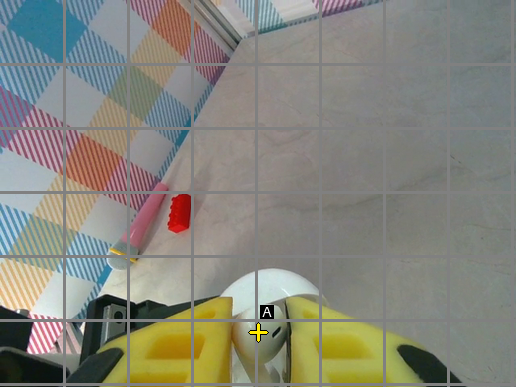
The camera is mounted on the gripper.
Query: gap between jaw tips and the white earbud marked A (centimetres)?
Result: roughly 1.1 cm
